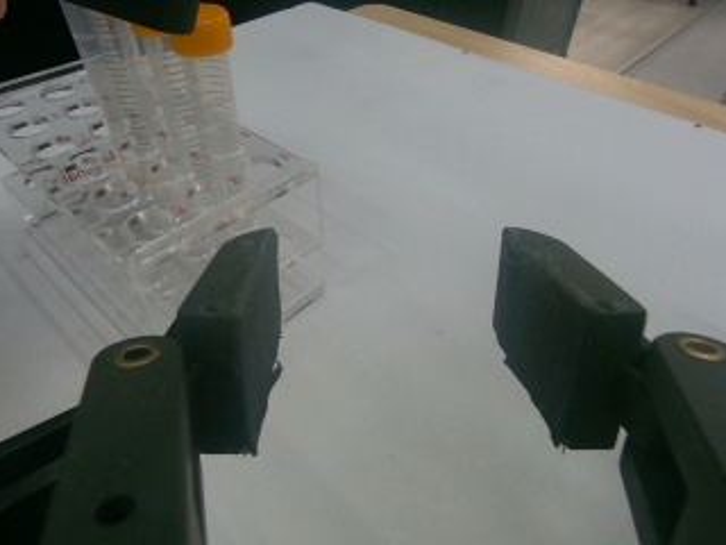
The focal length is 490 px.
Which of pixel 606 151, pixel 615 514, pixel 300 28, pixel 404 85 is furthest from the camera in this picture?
pixel 300 28

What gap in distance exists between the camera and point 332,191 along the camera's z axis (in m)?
0.297

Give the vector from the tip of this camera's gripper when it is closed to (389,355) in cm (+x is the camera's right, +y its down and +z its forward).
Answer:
(0.5, 2.9, 10.2)

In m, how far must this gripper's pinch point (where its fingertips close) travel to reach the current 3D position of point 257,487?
0.103

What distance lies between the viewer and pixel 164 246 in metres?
0.155

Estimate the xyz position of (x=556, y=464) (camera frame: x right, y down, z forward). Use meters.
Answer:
(0.071, 0.071, 0.182)

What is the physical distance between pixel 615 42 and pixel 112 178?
108.52 inches

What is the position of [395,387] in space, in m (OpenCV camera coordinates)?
(0.013, 0.047, 0.204)

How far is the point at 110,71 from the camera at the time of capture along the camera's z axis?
0.722 ft

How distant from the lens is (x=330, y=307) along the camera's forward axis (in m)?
0.233

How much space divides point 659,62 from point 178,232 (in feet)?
8.645

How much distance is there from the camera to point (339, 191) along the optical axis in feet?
0.976

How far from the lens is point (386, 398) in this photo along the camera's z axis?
20.0 cm

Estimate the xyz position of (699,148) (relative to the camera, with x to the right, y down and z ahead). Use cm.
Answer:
(23.1, -8.5, 34.0)

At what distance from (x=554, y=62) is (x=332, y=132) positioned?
0.897 ft

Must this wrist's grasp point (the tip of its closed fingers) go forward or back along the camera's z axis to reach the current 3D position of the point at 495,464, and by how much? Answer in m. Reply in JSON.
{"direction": "forward", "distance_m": 0.069}

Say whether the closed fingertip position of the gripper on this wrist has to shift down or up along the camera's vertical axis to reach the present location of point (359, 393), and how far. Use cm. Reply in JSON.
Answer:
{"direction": "down", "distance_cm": 4.3}

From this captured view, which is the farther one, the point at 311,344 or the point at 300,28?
the point at 300,28

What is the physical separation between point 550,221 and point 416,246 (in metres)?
0.081

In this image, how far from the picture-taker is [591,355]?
2.96 inches

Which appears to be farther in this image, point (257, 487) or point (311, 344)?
point (311, 344)

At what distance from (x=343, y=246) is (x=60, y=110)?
147 millimetres

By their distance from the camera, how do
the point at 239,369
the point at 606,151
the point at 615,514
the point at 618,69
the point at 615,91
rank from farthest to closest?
the point at 618,69, the point at 615,91, the point at 606,151, the point at 615,514, the point at 239,369

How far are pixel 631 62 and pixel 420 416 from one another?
8.270 ft

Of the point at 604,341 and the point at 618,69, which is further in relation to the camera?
the point at 618,69

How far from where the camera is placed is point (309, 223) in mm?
275

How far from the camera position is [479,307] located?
23.5cm
